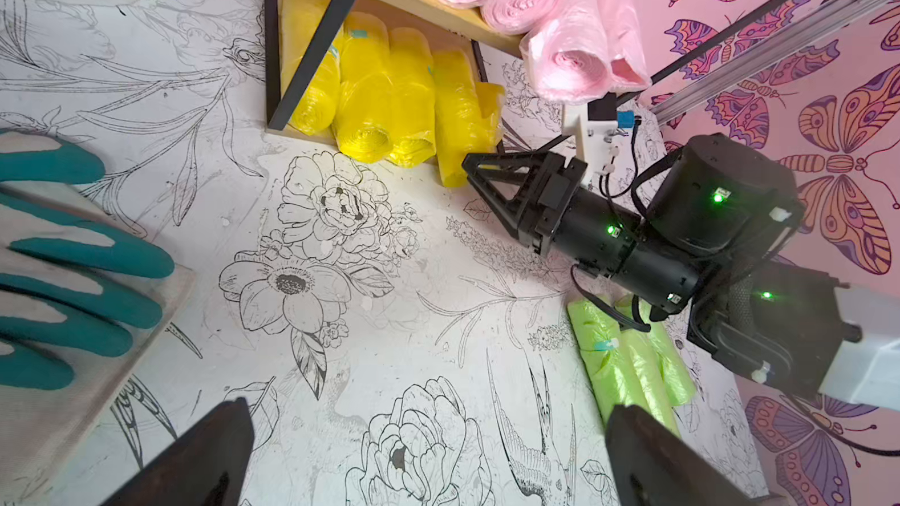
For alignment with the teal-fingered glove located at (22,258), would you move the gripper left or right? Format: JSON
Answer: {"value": "left"}
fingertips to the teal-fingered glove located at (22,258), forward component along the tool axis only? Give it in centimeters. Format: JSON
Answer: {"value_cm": 10.2}
